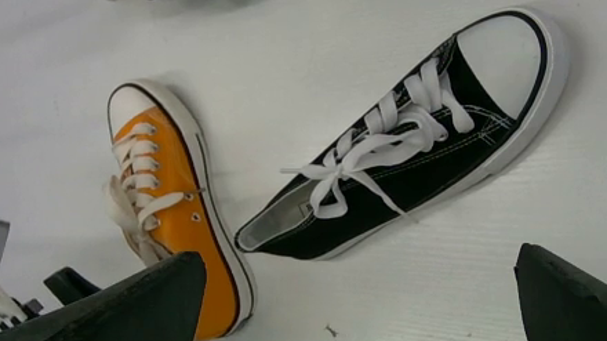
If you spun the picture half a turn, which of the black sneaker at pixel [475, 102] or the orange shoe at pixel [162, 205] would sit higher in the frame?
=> the orange shoe
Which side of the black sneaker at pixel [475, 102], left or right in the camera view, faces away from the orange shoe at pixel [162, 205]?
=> right
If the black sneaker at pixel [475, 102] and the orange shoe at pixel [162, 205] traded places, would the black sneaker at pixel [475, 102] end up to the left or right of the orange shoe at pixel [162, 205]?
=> left
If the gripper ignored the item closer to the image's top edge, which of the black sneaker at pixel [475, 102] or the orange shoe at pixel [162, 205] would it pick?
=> the orange shoe
